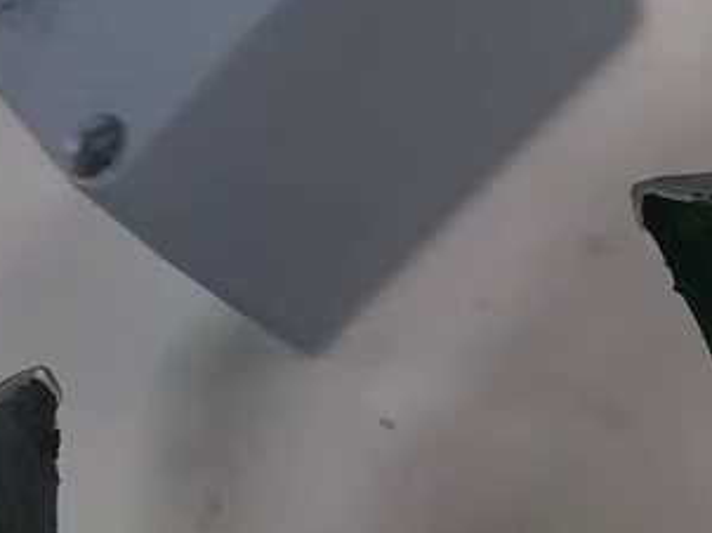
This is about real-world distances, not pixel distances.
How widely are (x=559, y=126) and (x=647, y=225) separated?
0.141 ft

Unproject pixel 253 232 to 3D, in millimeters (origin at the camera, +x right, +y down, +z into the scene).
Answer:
(-13, -4, 115)

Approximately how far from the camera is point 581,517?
115 mm

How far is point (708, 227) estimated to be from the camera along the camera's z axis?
90mm

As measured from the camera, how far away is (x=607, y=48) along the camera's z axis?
140 millimetres

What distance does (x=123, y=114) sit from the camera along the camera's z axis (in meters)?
0.096

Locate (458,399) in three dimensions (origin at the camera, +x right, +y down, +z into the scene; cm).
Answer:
(1.3, 1.8, 12.7)

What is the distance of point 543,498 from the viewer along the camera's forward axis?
0.118 meters

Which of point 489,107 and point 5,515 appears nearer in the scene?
point 5,515

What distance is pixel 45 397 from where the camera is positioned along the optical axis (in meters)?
0.098

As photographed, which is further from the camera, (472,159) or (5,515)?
(472,159)

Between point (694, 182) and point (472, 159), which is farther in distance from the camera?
point (472, 159)

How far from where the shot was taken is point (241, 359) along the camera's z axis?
0.453 feet

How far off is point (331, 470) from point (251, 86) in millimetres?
55

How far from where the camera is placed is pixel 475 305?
0.133m

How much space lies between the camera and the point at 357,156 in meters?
0.119

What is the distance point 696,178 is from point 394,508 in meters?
0.056

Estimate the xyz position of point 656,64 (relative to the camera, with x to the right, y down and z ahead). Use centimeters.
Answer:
(4.4, -3.0, 14.1)

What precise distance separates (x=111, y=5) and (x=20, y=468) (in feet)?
0.172
